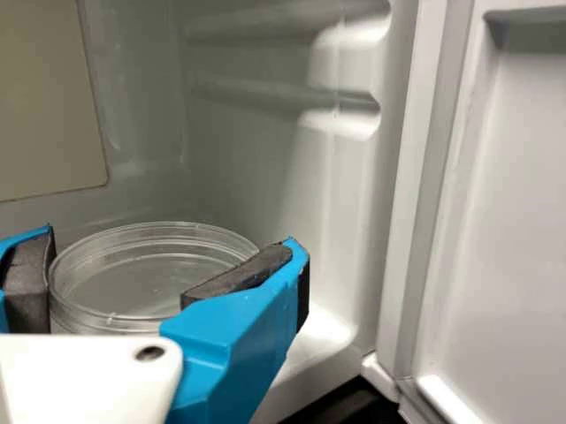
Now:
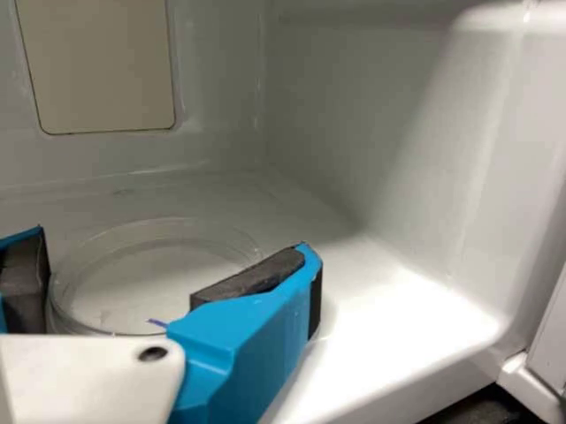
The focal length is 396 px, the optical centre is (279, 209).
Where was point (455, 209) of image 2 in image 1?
[316, 250]
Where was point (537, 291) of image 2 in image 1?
[370, 306]
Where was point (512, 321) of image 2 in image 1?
[358, 329]
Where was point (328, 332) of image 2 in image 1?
hidden
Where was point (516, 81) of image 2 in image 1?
[334, 165]
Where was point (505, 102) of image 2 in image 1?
[331, 178]
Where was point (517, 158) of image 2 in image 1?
[342, 216]
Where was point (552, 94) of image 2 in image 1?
[352, 175]
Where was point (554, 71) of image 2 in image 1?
[352, 160]
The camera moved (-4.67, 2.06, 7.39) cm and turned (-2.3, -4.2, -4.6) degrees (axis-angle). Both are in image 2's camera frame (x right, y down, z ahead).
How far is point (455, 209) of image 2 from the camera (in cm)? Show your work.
Same point in image 1: (316, 250)
Lens distortion: small
With the camera's turn undone = (316, 250) rotated by (2.3, 4.2, 4.6) degrees = (343, 238)
Shift in x = 343 − 455 = -112 px
Pixels from centre = 343 − 279 = 64 px
Depth = (focal length × move right − pixels from centre × move ahead) / shift = (396 × (-4.67) − 64 × 7.39) / (-112) = (-1849.32 − 472.96) / (-112) = -2322.28 / (-112) = 20.7 cm
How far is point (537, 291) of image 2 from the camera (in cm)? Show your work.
Same point in image 1: (370, 306)
Lens distortion: small
With the camera's turn undone = (370, 306) rotated by (2.3, 4.2, 4.6) degrees = (393, 299)
Shift in x = 393 − 537 = -144 px
Pixels from centre = 393 − 279 = 114 px
Depth = (focal length × move right − pixels from centre × move ahead) / shift = (396 × (-4.67) − 114 × 7.39) / (-144) = (-1849.32 − 842.46) / (-144) = -2691.78 / (-144) = 18.7 cm
